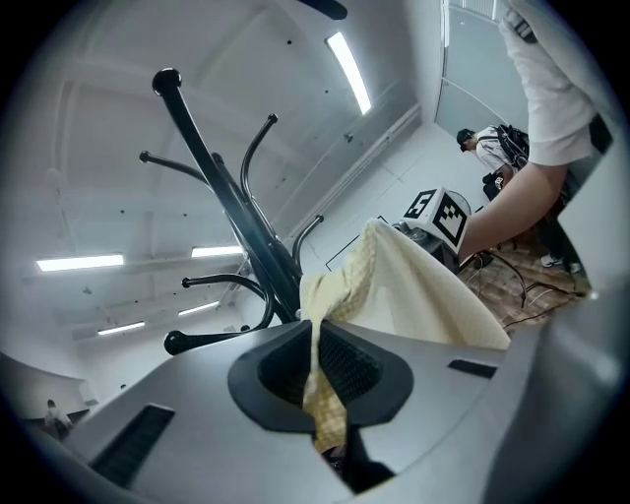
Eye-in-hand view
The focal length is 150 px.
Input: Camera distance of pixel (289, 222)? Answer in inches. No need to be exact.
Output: 146 in
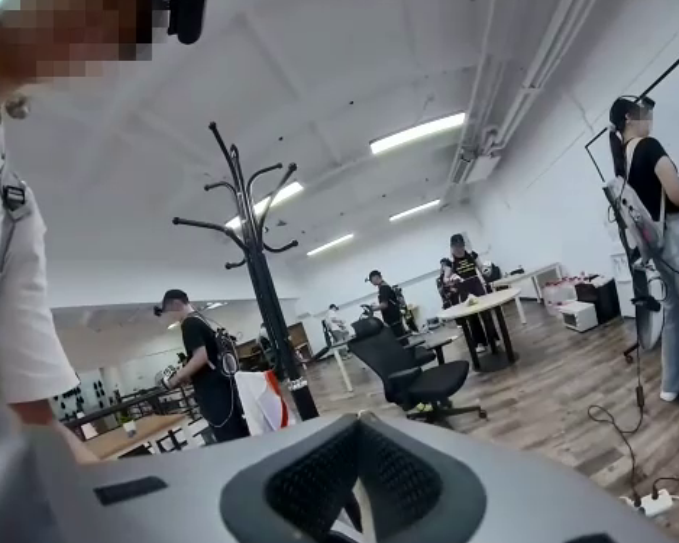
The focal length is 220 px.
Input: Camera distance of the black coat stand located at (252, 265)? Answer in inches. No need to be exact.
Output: 23 in
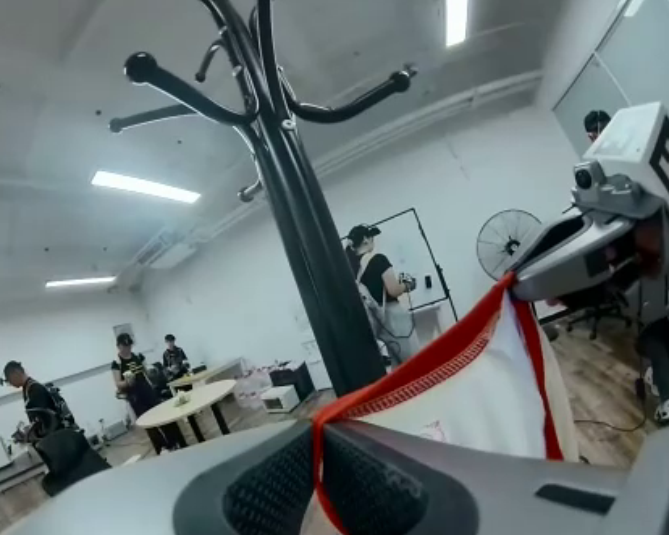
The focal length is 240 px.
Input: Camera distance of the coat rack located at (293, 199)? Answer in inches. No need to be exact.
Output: 8 in
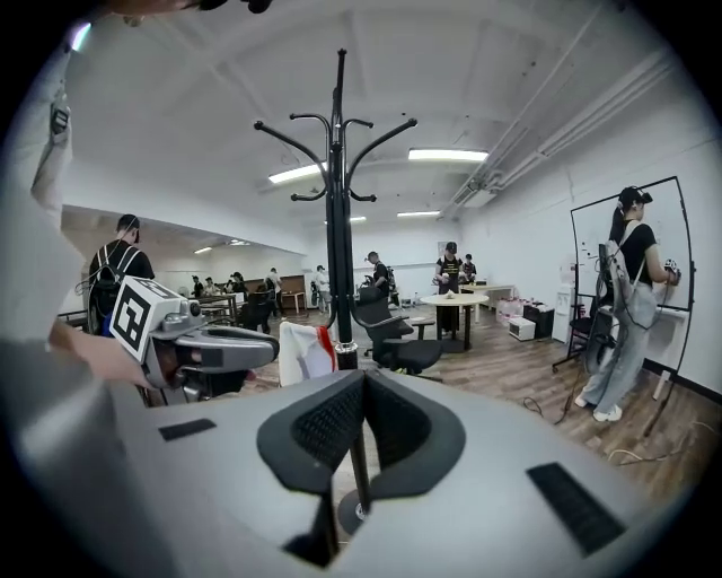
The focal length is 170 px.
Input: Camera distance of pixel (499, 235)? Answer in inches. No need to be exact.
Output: 132 in
